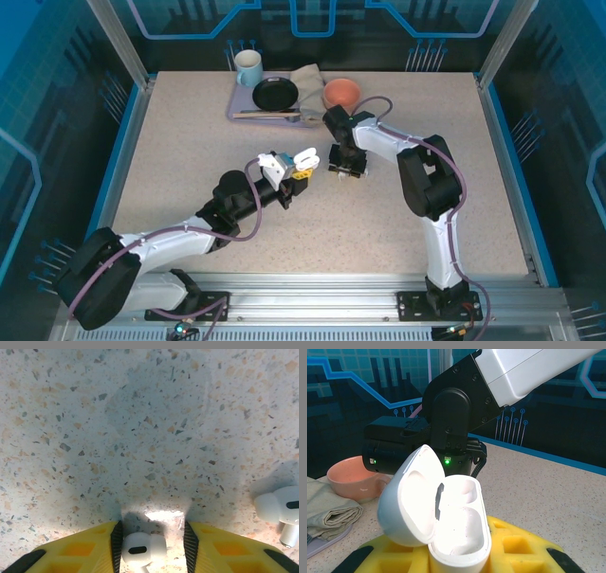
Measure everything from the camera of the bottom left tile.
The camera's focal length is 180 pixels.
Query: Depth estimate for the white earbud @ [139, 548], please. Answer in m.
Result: Approximately 0.083 metres.
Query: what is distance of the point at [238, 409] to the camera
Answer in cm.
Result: Its depth is about 7.0 centimetres.
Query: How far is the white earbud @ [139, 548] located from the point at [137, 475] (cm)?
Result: Around 3.3 centimetres, point to point.
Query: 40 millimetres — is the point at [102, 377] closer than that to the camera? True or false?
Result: False
